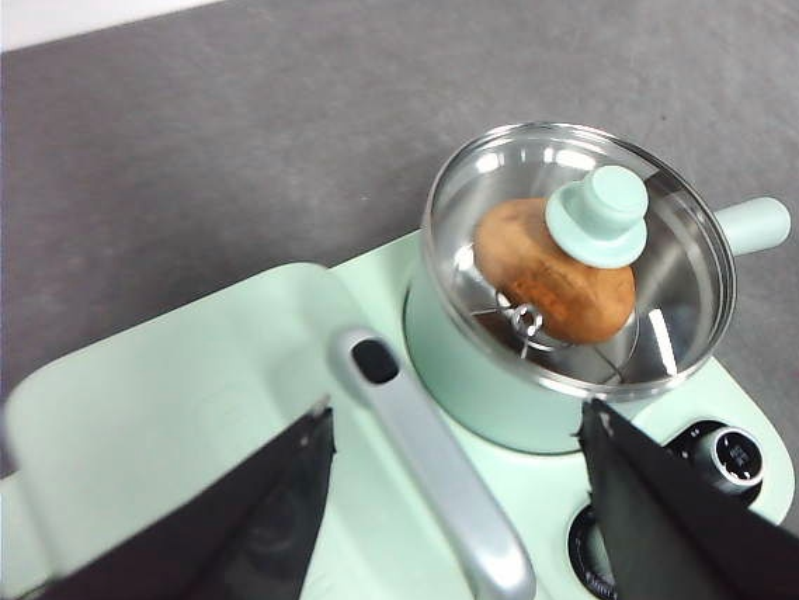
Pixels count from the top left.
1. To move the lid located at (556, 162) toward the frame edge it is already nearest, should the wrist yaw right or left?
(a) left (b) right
a
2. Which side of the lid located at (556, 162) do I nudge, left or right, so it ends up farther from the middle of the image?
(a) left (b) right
a
